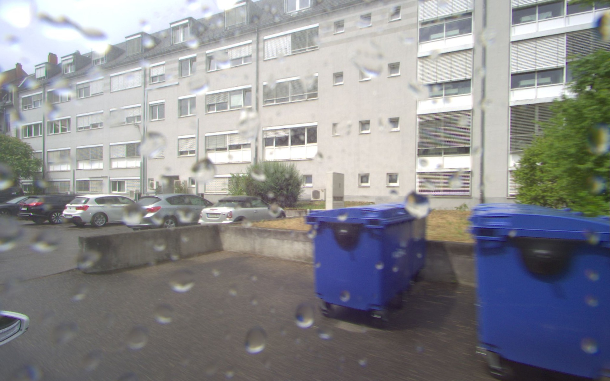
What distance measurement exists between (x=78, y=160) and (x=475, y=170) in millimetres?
35126

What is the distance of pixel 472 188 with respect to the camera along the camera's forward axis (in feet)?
53.3

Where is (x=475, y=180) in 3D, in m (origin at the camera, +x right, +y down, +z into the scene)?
(8.81, -0.77, 16.15)

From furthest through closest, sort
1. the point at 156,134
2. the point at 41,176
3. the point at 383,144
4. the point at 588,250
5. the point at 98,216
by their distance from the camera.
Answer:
the point at 41,176 > the point at 156,134 > the point at 383,144 > the point at 98,216 > the point at 588,250

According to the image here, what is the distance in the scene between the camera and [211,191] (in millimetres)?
23802

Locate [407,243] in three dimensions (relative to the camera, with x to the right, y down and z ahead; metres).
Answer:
(1.24, 0.56, 3.81)

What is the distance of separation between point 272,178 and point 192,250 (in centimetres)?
855

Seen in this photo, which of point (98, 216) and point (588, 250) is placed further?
point (98, 216)

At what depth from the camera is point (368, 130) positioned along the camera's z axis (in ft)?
61.5

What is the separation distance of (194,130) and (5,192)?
43.9 feet

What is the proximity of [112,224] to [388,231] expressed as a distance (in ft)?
47.6

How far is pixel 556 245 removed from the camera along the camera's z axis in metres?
2.16

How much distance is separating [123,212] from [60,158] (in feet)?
81.1

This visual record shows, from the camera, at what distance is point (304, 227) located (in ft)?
25.3

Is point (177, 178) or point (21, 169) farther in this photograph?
point (21, 169)

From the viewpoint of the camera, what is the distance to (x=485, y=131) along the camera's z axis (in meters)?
16.0

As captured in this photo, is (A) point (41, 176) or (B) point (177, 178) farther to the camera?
(A) point (41, 176)

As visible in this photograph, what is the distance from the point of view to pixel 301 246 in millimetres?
6762

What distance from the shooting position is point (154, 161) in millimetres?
26516

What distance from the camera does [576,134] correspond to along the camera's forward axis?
7.19 m

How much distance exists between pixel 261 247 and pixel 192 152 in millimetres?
19756

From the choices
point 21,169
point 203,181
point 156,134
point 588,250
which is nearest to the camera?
point 588,250

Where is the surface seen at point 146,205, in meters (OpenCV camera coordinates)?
(-5.64, 0.32, 11.08)
